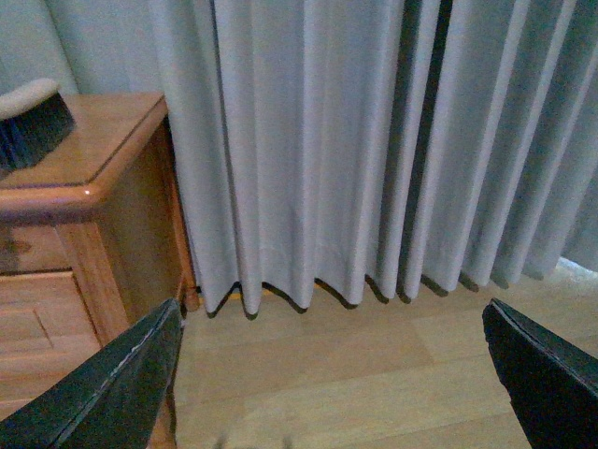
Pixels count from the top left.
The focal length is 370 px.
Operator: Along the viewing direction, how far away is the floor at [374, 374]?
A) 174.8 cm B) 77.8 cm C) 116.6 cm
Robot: B) 77.8 cm
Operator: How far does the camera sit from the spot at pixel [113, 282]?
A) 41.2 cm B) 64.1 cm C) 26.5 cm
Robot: A) 41.2 cm
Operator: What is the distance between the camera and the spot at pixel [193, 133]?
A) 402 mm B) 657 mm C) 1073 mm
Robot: B) 657 mm
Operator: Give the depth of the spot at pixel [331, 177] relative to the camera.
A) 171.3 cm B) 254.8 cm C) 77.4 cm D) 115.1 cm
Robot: C) 77.4 cm
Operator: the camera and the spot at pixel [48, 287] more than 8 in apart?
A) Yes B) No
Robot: A) Yes
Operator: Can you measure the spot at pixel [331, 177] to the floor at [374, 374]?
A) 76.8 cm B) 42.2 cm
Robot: B) 42.2 cm
